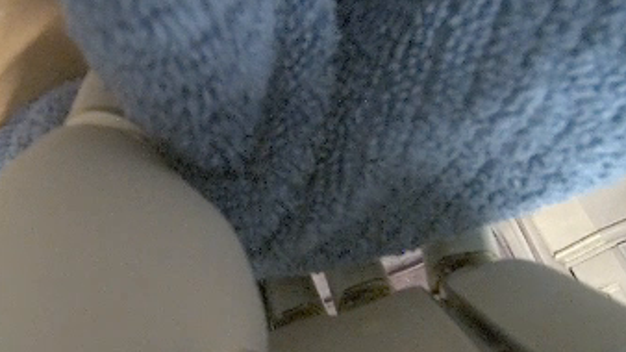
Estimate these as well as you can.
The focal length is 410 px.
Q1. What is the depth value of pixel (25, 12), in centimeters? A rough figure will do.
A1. About 9 centimeters

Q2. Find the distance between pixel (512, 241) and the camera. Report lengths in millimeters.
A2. About 463 millimeters

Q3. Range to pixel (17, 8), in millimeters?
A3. About 91 millimeters

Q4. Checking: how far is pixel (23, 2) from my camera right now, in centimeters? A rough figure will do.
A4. About 9 centimeters

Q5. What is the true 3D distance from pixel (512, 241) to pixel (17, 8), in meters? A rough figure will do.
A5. About 0.47 meters

